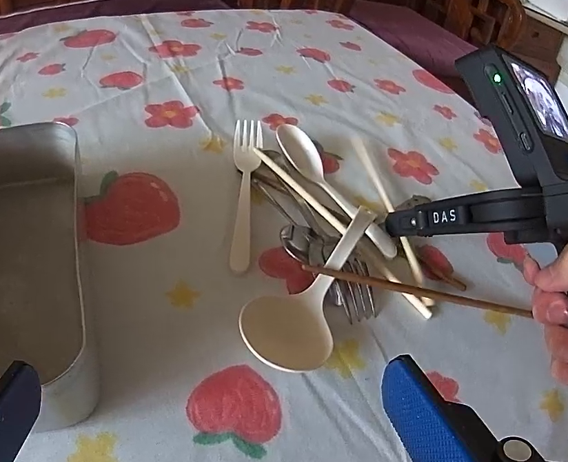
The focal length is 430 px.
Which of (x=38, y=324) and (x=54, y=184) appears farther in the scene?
(x=54, y=184)

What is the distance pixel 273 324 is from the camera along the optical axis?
0.233 metres

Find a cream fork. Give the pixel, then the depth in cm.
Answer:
(244, 194), 32.3 cm

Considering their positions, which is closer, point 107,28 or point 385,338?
point 385,338

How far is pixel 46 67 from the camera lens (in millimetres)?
443

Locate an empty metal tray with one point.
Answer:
(74, 256)

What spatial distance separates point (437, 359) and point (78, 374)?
21.1cm

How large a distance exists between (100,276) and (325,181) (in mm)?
197

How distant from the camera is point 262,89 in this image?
46.3cm

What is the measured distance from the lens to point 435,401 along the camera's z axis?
0.091m

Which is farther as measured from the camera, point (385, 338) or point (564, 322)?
point (385, 338)

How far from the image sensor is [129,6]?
38.07 inches

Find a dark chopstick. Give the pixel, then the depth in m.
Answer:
(420,291), 0.278 m

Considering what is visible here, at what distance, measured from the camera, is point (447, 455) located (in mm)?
79

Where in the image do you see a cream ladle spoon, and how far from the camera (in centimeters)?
(285, 331), 23.2 centimeters

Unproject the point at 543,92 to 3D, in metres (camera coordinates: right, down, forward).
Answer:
(0.154, -0.079, 0.203)

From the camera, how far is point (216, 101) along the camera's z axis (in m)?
0.427

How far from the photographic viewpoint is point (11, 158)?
0.892ft

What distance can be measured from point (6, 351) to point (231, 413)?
0.438 ft

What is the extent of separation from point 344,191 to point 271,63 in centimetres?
25.6

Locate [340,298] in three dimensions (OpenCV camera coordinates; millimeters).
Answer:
(37, 43, 272)
